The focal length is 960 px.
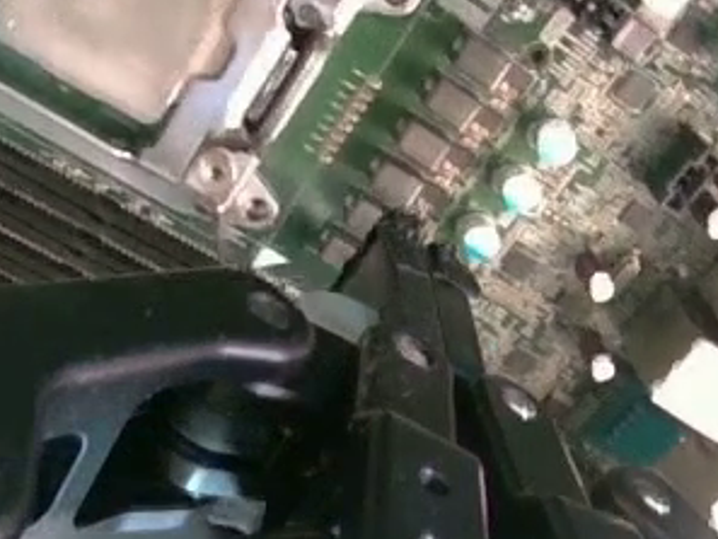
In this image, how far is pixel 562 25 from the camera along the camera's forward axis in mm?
200

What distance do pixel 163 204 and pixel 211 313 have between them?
0.118 metres

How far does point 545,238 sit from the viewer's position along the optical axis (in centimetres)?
22.1

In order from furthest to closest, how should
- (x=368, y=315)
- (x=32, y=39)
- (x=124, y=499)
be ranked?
(x=32, y=39), (x=368, y=315), (x=124, y=499)

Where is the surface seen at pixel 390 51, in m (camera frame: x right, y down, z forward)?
(0.006, -0.045, 0.201)

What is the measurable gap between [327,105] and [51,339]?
0.128m

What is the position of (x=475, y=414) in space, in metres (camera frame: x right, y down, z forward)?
(0.014, 0.018, 0.119)

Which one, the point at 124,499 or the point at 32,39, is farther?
the point at 32,39

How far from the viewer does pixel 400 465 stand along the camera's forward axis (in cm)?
8.9

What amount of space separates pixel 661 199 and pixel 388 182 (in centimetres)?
5.8

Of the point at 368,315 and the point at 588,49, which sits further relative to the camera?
the point at 588,49

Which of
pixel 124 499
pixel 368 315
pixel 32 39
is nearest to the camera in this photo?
pixel 124 499

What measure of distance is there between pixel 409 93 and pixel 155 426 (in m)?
0.118

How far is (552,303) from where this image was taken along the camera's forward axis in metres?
0.229

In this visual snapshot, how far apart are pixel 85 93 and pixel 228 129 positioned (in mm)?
30

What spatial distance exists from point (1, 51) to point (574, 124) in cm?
12.0

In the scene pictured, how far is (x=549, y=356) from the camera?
235mm

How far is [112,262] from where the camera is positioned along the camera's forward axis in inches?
8.69

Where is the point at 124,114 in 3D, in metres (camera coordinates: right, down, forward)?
(-0.049, -0.032, 0.204)

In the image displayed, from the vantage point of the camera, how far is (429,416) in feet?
0.349

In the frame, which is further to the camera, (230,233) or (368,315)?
(230,233)

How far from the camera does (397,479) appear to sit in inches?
3.42

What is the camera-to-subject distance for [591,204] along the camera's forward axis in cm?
21.7
